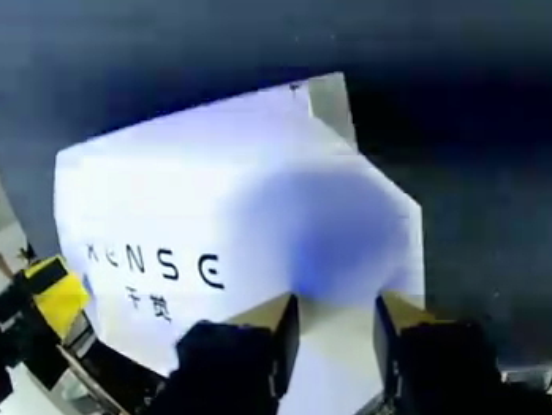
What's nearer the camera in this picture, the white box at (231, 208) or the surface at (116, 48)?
white box at (231, 208)

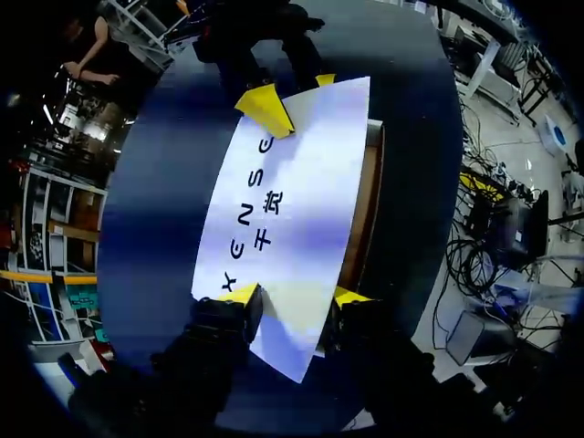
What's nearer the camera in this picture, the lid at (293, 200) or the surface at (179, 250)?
lid at (293, 200)

